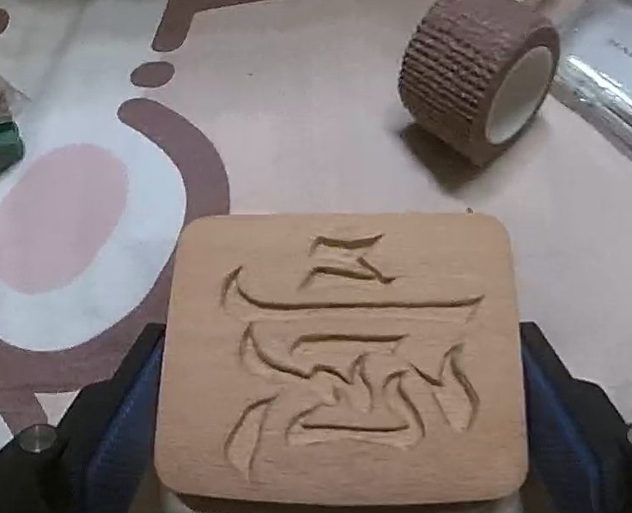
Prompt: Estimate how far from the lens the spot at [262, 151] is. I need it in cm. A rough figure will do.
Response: 14

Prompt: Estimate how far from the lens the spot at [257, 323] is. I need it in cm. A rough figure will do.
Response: 11

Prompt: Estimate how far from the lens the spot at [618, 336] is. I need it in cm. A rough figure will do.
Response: 12

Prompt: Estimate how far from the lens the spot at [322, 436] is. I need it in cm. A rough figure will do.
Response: 10

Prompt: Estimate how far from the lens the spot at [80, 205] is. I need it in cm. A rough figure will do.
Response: 14

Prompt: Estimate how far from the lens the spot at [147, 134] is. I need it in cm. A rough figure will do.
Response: 14

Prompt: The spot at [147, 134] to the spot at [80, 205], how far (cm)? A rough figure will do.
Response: 3

